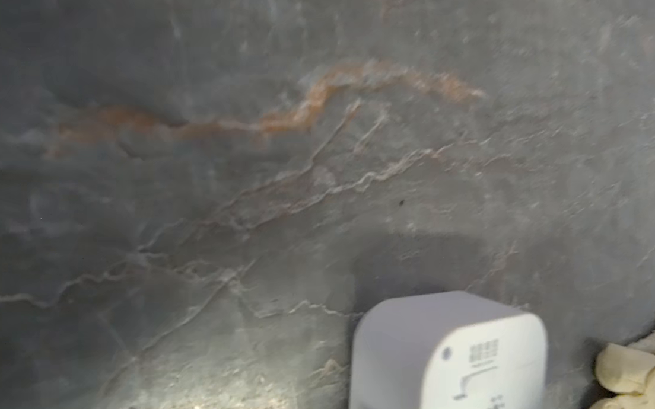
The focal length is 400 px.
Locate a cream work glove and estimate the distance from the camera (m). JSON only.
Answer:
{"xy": [645, 388], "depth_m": 0.296}

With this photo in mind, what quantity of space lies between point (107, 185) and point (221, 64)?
1.87 inches

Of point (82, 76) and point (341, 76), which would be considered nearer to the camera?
point (82, 76)

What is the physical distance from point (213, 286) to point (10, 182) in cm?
5.6

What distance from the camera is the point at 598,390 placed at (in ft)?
0.929

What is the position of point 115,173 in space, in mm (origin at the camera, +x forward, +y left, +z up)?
(122, 57, 7)

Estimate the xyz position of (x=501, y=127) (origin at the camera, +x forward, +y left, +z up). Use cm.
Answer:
(20.6, -9.5, 3.9)

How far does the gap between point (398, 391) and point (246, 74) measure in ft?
0.363

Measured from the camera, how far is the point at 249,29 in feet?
0.455

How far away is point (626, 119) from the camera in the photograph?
285 mm

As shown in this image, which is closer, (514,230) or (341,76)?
(341,76)

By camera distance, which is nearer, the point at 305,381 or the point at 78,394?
the point at 78,394

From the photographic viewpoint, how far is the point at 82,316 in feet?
0.390

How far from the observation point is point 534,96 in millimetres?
220

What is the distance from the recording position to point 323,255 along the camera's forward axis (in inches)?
6.11

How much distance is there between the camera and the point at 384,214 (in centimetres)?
16.9

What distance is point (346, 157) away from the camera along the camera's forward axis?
0.522 feet

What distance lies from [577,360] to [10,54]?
331 millimetres
